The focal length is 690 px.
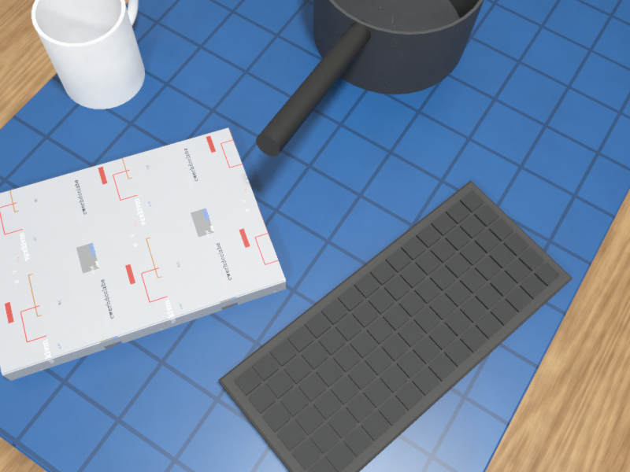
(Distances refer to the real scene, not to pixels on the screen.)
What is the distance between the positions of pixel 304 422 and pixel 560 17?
52.5 centimetres

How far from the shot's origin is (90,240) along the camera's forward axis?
61.7cm

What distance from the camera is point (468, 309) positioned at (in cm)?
60.6

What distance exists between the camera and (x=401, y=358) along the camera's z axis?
589 millimetres

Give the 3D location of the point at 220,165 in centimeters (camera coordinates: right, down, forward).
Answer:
(-8.8, -6.6, 65.3)

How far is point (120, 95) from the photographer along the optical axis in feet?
2.262

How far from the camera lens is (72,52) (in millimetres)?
618

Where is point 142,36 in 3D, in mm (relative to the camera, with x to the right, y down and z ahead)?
(-184, -212, 737)

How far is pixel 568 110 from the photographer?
717 mm

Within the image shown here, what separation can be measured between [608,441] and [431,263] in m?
0.949

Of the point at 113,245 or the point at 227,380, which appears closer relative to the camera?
the point at 227,380

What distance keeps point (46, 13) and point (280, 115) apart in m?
0.265

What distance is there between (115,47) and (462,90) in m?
0.348

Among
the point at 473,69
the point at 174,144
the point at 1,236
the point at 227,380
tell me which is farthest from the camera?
the point at 473,69

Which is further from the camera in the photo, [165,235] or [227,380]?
[165,235]

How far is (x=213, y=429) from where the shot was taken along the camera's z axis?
573 mm

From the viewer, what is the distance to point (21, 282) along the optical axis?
1.962 ft
